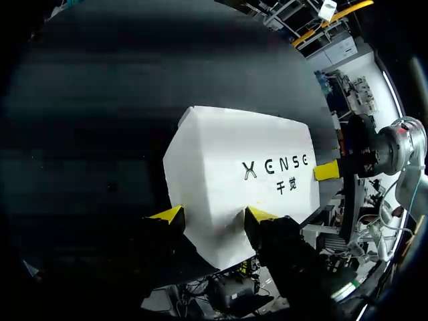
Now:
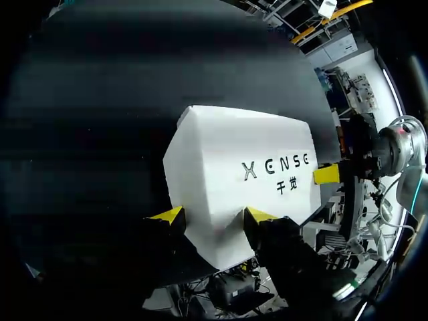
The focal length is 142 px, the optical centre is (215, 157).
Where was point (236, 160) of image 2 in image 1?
[236, 160]
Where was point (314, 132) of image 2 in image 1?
[314, 133]
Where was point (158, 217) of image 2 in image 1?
[157, 216]
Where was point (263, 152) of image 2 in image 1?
[263, 153]
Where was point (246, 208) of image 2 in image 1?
[247, 208]
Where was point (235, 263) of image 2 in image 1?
[236, 263]
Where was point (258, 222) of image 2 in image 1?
[259, 221]
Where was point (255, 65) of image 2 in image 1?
[254, 67]
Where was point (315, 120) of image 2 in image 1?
[314, 121]
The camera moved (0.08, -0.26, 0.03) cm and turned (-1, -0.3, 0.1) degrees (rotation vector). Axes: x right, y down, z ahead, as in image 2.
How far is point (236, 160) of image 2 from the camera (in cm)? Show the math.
Match in image 1: (236, 160)
Lens distortion: small
Corrected for the turn = (236, 160) rotated by (1, 0.3, -0.1) degrees = (237, 157)
Disparity in y = 157 − 160 = -3 px, too small to triangulate
Estimated depth ≈ 11.4 cm
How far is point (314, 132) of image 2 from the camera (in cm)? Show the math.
Match in image 1: (314, 133)
Lens distortion: too large to triangulate
Estimated depth ≈ 28.9 cm
